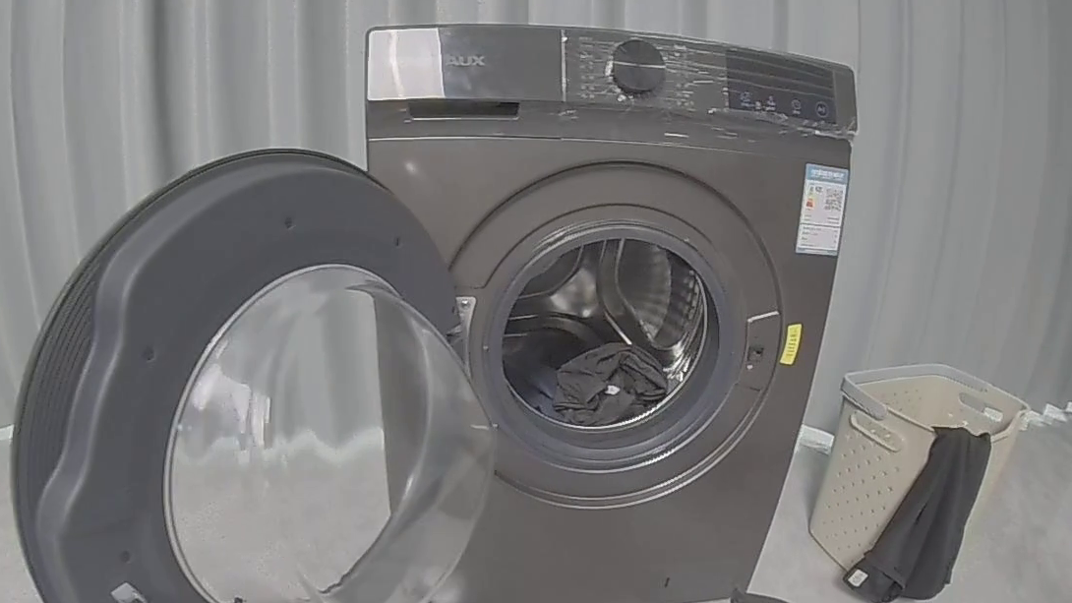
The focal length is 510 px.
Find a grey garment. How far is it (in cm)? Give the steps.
Location: (605, 386)
Edges: (556, 399), (662, 369)
Span in the image = √((662 - 556)² + (399 - 369)²) = 110 px
True span ≈ 18.5 cm
Depth = focal length · true span / span in the image = 510 · 18.5 / 110 = 85.8 cm
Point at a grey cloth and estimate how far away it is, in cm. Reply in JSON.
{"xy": [913, 559], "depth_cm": 65.1}
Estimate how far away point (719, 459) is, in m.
0.674
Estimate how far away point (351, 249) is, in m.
0.395
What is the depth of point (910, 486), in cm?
67.4
